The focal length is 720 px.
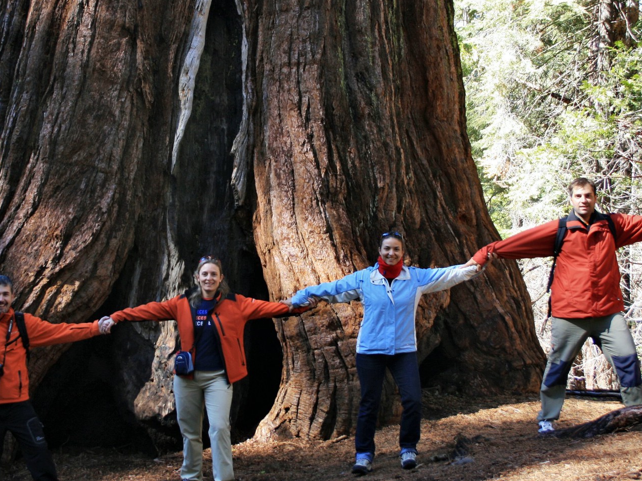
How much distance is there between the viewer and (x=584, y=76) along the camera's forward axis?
54.5 ft

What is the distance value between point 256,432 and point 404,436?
1.52 m

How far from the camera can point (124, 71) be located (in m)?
6.38

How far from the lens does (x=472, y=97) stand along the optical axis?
22.2m

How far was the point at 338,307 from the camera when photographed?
19.1 feet

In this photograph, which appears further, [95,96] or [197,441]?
[95,96]

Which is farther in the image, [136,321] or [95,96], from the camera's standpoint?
[95,96]

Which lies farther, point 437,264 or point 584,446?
point 437,264

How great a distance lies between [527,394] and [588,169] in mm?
9008

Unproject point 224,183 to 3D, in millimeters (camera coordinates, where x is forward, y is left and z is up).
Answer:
(6699, 912, 539)

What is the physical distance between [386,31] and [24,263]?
4003mm

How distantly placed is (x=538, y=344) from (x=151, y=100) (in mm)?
4752

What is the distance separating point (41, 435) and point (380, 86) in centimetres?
419

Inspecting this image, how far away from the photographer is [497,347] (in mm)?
7341

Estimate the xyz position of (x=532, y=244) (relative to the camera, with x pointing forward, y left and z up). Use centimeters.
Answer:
(548, -159, -3)

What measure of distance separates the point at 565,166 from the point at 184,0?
1031 cm

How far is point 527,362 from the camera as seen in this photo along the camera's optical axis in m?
7.41

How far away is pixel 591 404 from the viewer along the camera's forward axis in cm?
678

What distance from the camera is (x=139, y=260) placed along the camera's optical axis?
640 cm

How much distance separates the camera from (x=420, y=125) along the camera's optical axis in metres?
7.80

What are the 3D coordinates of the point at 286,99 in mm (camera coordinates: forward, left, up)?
(6341, 307, 1254)
